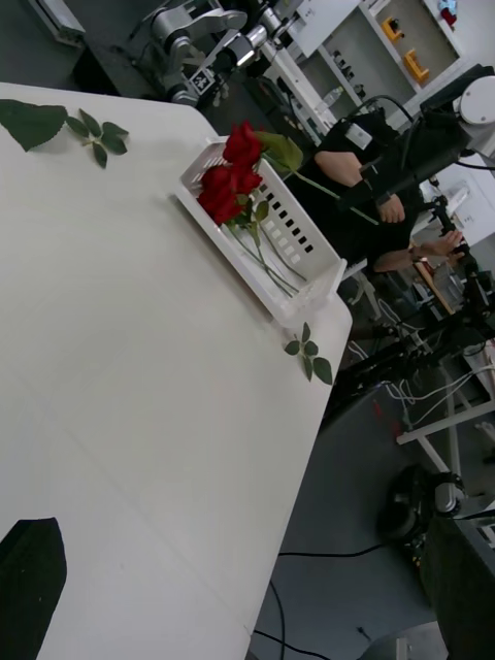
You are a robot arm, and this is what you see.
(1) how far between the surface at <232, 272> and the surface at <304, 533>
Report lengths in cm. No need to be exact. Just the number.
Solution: 136
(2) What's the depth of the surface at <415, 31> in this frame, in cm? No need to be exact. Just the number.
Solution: 469
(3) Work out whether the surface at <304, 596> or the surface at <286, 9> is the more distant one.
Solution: surface at <286, 9>
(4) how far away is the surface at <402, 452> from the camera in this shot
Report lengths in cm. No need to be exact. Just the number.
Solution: 277
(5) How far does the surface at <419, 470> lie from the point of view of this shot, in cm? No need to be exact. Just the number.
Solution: 242
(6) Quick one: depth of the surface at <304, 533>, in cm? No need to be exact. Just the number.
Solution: 169
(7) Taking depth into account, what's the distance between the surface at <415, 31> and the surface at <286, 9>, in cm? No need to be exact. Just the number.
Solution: 387
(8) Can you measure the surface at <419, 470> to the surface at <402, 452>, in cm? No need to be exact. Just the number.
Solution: 35
